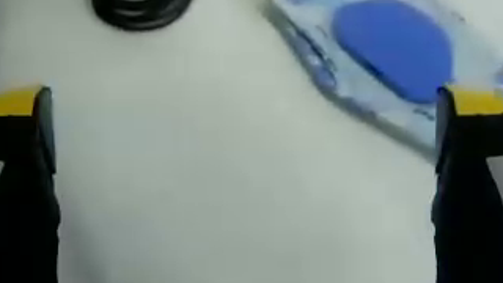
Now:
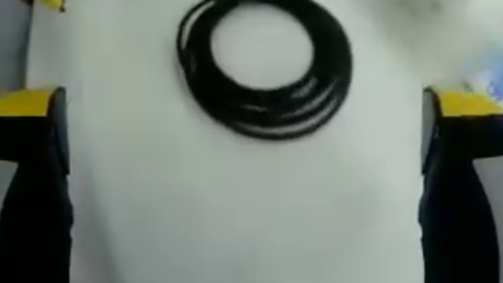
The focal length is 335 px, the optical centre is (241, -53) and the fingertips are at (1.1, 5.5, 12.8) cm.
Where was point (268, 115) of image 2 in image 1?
[136, 13]
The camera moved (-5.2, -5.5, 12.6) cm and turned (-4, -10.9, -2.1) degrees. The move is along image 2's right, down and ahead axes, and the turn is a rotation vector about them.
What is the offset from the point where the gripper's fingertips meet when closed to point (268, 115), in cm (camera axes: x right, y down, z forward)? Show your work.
Match in image 1: (136, 13)
Lens distortion: too large to triangulate
Estimated depth ≈ 16.2 cm
Right of the camera ≈ 1.4 cm
Down from the camera ≈ 9.0 cm
Offset = (right, down, depth) - fingertips = (1.4, 9.0, 16.2) - (1.1, 5.5, 12.8) = (0.3, 3.5, 3.4) cm
Between the fingers? no
